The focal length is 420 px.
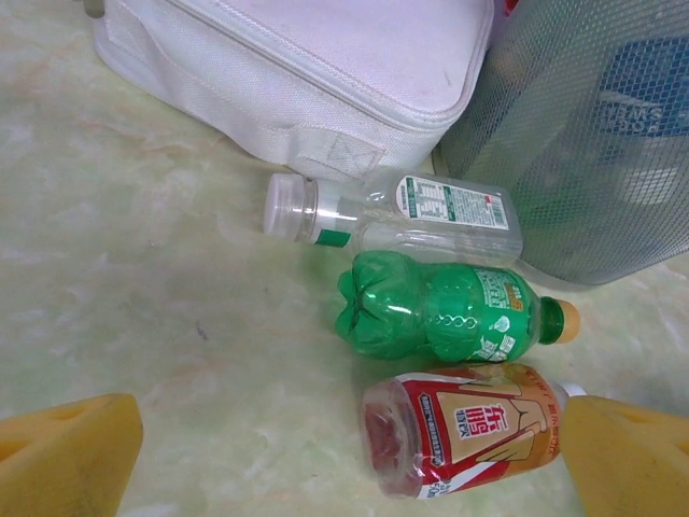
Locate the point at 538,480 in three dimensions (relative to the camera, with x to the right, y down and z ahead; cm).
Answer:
(12.1, 13.9, 26.2)

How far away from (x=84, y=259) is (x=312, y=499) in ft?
0.577

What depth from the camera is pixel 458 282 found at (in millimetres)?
237

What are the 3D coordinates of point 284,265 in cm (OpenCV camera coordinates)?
(-3.8, 0.5, 27.1)

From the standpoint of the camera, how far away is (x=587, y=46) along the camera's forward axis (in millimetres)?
226

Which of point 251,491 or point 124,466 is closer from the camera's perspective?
point 124,466

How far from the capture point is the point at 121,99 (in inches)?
11.29

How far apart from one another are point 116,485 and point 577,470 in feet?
0.308

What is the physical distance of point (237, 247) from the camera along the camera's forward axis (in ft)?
0.870

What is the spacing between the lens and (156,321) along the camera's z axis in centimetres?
22.7

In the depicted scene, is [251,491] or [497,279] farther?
[497,279]

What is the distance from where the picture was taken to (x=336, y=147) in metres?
0.269

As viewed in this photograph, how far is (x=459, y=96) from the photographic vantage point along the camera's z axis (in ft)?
0.866

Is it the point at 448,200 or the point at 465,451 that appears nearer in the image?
the point at 465,451

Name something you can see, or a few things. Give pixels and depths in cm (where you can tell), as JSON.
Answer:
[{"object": "red bottle", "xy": [463, 436], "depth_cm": 19.6}, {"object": "clear bottle", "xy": [398, 210]}, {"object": "green bottle", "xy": [441, 312], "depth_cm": 22.7}]

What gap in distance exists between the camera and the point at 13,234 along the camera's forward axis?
22.2cm

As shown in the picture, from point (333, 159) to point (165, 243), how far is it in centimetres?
11.7

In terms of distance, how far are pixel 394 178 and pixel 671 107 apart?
145mm
